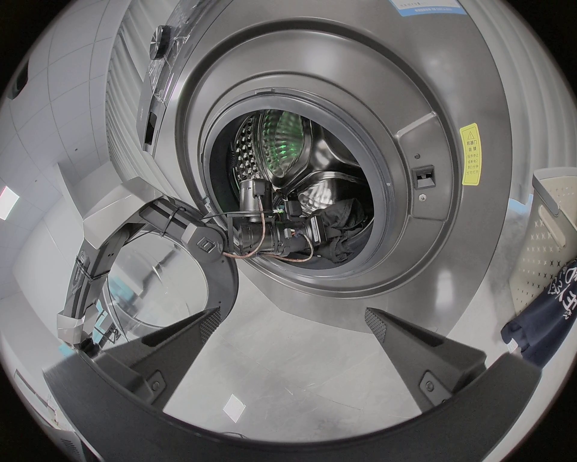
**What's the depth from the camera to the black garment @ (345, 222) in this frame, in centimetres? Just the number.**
30.0

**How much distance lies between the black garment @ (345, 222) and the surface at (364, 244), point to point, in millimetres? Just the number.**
78

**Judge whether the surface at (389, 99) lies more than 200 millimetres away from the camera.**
No

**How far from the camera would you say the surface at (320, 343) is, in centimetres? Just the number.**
45.0

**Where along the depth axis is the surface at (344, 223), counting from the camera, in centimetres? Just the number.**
30.0

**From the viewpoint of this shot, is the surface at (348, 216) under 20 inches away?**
Yes

